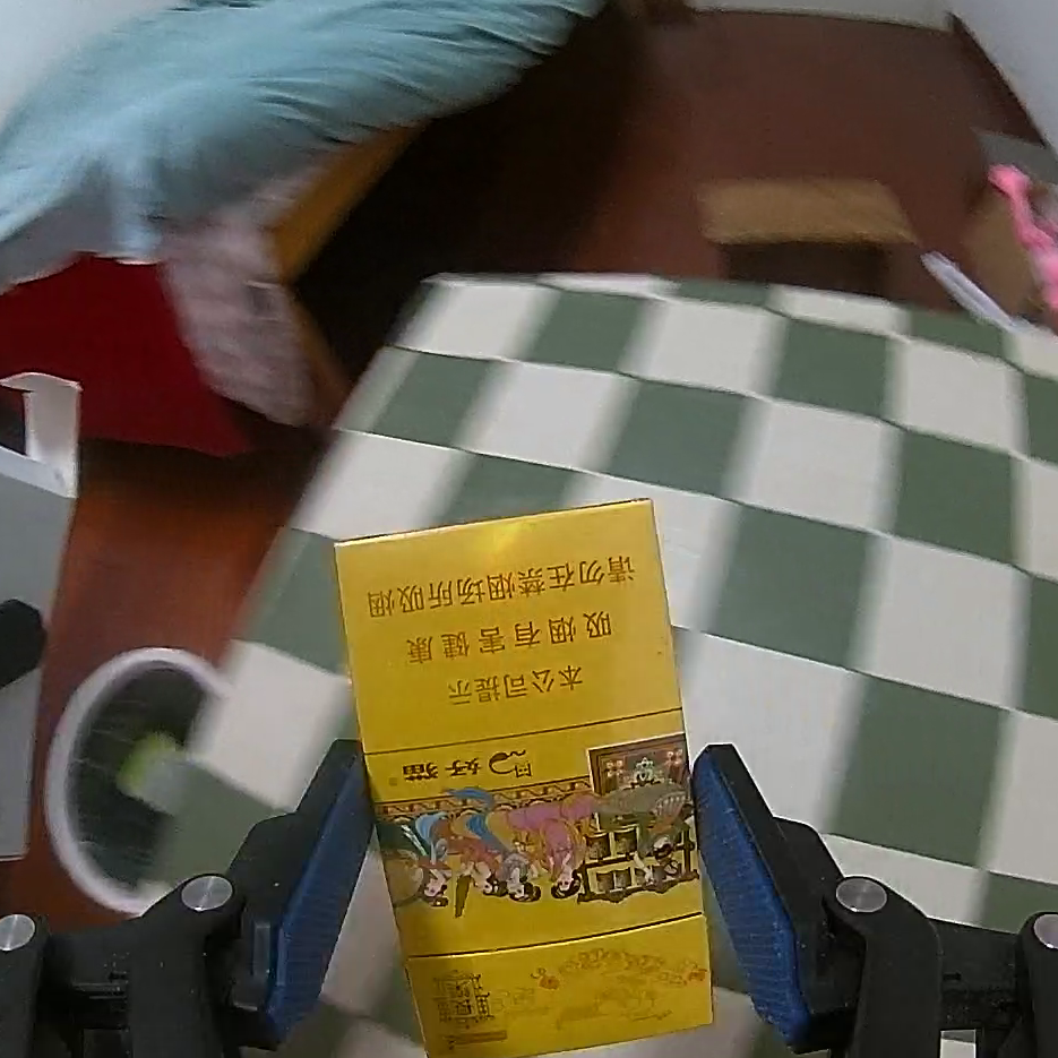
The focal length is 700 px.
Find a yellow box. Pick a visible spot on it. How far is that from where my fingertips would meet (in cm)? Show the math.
Where the fingertips would meet: pixel (538, 772), depth ≈ 12.9 cm
Yellow box: pixel (509, 650), depth ≈ 11.7 cm
Forward = object depth − fingertip depth = 11.7 − 12.9 = -1.2 cm
Right of the fingertips ≈ -0.5 cm
Down from the fingertips ≈ -2.5 cm
Distance = √(forward² + right² + down²) = √((-1.2)² + (-0.5)² + (-2.5)²) = 2.8 cm
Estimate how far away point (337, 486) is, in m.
0.42
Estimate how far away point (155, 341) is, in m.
0.81
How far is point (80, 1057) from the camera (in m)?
0.06
